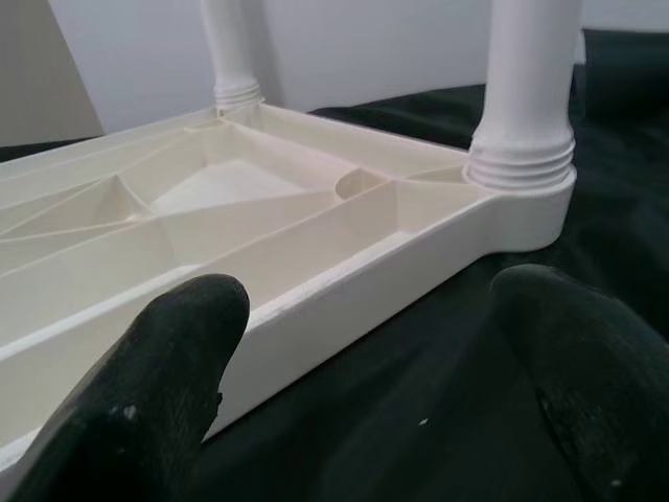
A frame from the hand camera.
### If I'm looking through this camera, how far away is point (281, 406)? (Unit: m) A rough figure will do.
0.16 meters from the camera.

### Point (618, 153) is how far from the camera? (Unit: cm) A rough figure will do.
It's 28 centimeters away.

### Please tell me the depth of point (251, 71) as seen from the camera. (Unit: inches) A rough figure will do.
About 19 inches from the camera.

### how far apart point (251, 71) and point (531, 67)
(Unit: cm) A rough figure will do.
Looks like 37 centimeters.

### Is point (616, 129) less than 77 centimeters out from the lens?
yep

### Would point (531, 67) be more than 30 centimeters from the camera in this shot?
nope

